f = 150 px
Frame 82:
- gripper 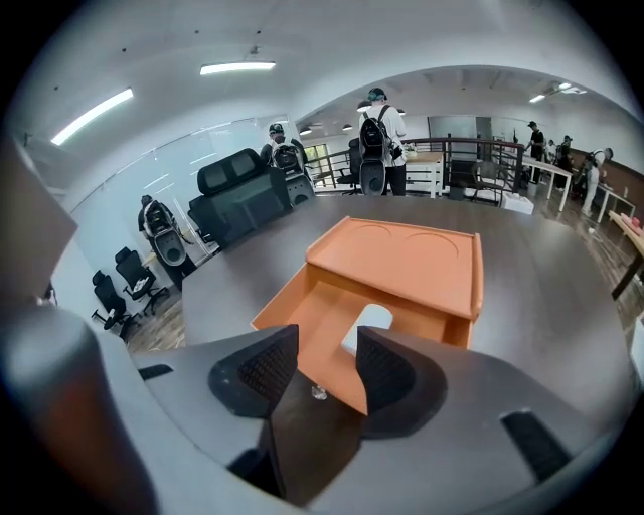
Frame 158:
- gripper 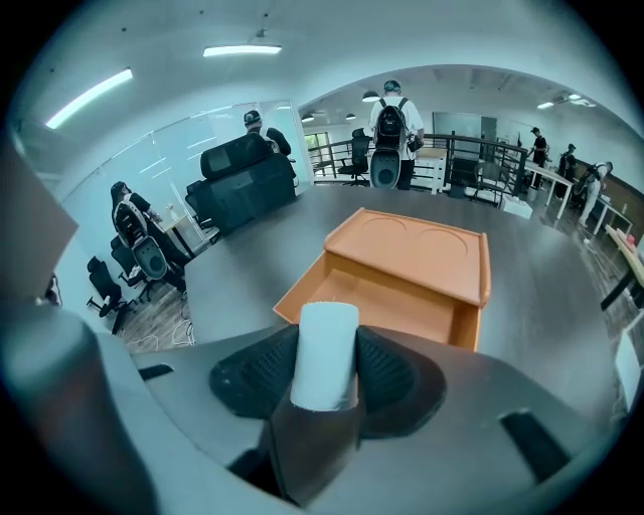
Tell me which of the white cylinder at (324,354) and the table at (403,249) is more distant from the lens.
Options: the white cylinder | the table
the table
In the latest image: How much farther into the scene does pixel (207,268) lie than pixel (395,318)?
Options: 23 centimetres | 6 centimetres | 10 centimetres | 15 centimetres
23 centimetres
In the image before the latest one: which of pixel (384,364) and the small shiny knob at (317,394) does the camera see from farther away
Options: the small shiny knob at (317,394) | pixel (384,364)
the small shiny knob at (317,394)
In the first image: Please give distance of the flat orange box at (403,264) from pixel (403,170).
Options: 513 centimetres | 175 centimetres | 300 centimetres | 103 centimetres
175 centimetres
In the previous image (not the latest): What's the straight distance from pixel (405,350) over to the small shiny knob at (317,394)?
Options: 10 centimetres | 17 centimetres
17 centimetres
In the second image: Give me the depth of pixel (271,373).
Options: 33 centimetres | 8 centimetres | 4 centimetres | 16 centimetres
8 centimetres
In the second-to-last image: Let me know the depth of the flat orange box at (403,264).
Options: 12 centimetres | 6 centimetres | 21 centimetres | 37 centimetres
21 centimetres
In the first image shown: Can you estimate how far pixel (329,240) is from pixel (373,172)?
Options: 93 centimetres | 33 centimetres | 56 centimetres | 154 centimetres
154 centimetres
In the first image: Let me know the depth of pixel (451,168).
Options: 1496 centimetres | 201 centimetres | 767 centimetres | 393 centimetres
201 centimetres
